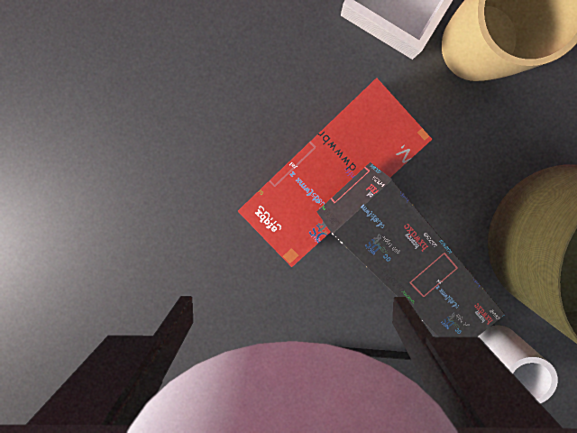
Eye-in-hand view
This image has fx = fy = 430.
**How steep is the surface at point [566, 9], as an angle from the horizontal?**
90 degrees

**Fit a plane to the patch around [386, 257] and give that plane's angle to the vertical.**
67 degrees

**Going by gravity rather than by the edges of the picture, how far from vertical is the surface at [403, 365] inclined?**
90 degrees

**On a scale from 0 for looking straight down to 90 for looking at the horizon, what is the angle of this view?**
9 degrees

